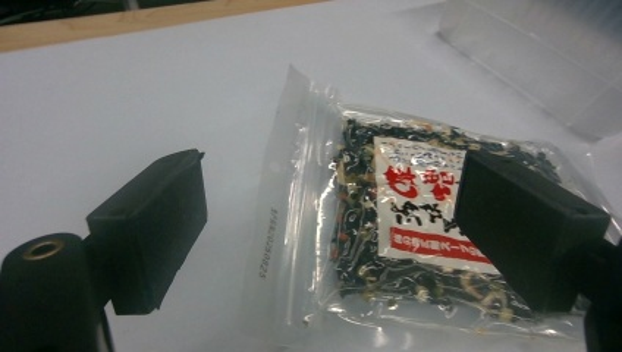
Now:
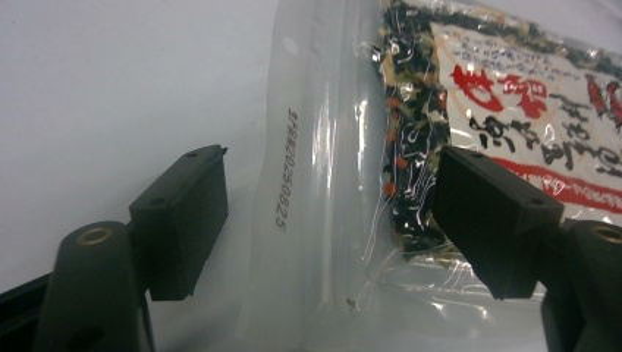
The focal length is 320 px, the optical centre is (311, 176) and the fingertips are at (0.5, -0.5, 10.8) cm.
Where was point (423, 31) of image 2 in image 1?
[367, 144]
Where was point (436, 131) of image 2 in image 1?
[367, 214]
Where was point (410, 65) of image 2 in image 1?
[355, 169]
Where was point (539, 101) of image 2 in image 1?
[446, 188]
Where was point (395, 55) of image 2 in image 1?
[346, 162]
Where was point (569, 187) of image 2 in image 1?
[457, 247]
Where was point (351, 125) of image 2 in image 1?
[312, 213]
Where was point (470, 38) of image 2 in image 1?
[401, 145]
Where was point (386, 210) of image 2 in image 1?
[331, 267]
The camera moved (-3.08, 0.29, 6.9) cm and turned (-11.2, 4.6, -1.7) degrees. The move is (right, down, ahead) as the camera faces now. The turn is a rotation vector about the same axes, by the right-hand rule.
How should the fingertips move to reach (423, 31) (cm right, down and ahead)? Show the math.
In image 1: (367, 144)
Lens distortion: small
With the camera's turn undone = (367, 144) rotated by (11.2, -4.6, 1.7) degrees = (344, 81)
Disparity in x = 344 − 423 = -79 px
Pixels from centre = 344 − 311 = 33 px
Depth = (focal length × move right − pixels from centre × move ahead) ÷ disparity = (320 × (-3.08) − 33 × 6.9) ÷ (-79) = (-985.6 − 227.7) ÷ (-79) = -1213.3 ÷ (-79) = 15.4 cm
Right of the camera = (x − centre x) × depth ÷ focal length = (423 − 311) × 15.4 ÷ 320 = 5.4 cm
Down from the camera = (y − centre y) × depth ÷ focal length = (31 − 176) × 15.4 ÷ 320 = -7.0 cm
From the fingertips = (right, down, depth) − fingertips = (5.4, -7.0, 15.4) − (0.5, -0.5, 10.8) = (4.9, -6.5, 4.6) cm
Between the fingers? no
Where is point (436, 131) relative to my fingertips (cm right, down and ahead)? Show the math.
In image 1: (367, 214)
Lens distortion: small
With the camera's turn undone = (367, 214) rotated by (11.2, -4.6, 1.7) degrees = (340, 152)
Disparity in x = 340 − 436 = -96 px
Pixels from centre = 340 − 311 = 29 px
Depth = (focal length × move right − pixels from centre × move ahead) ÷ disparity = (320 × (-3.08) − 29 × 6.9) ÷ (-96) = (-985.6 − 200.1) ÷ (-96) = -1185.7 ÷ (-96) = 12.4 cm
Right of the camera = (x − centre x) × depth ÷ focal length = (436 − 311) × 12.4 ÷ 320 = 4.8 cm
Down from the camera = (y − centre y) × depth ÷ focal length = (131 − 176) × 12.4 ÷ 320 = -1.7 cm
From the fingertips = (right, down, depth) − fingertips = (4.8, -1.7, 12.4) − (0.5, -0.5, 10.8) = (4.3, -1.2, 1.6) cm
Between the fingers? no
